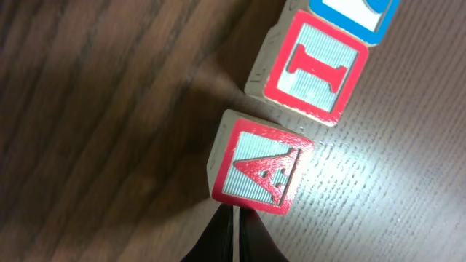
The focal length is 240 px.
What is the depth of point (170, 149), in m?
0.105
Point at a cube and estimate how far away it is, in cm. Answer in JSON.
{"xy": [362, 17], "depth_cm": 7.7}
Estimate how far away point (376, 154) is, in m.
0.124
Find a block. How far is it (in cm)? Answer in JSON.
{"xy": [259, 159], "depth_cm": 8.2}
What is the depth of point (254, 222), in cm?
7.4
